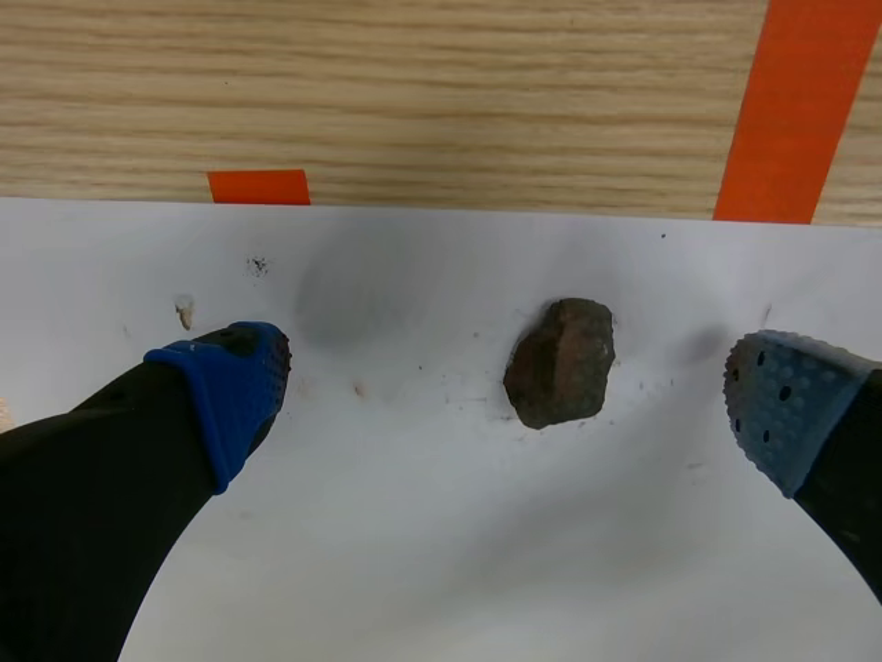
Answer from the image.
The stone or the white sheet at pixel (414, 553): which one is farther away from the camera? white sheet
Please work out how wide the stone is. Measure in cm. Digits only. 2.1
